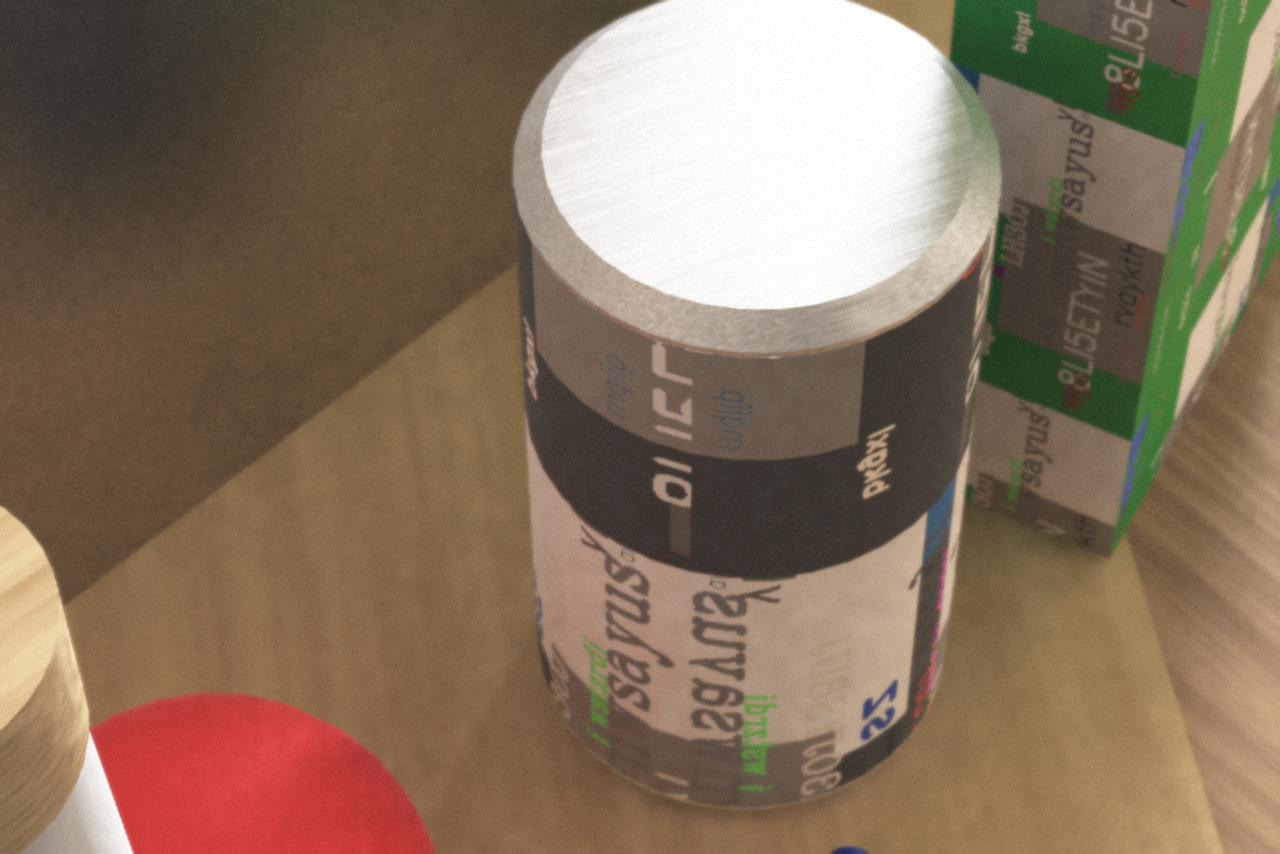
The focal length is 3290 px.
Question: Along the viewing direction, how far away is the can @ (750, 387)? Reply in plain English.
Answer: 16.9 inches from the camera.

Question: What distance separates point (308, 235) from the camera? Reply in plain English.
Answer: Depth: 21.0 inches.

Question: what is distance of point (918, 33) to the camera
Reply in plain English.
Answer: Around 24.5 inches.

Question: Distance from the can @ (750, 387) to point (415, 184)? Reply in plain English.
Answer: Roughly 5.3 inches.

